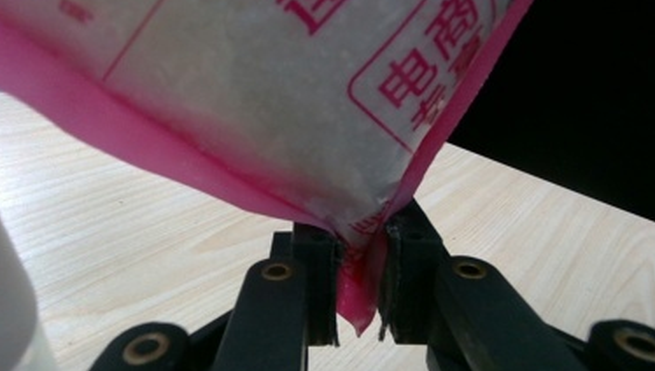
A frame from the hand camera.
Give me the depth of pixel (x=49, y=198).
233 millimetres
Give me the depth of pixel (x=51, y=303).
169 millimetres
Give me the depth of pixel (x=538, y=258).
237 millimetres
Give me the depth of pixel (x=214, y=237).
220 millimetres
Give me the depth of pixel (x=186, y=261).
200 millimetres
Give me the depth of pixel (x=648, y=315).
206 millimetres
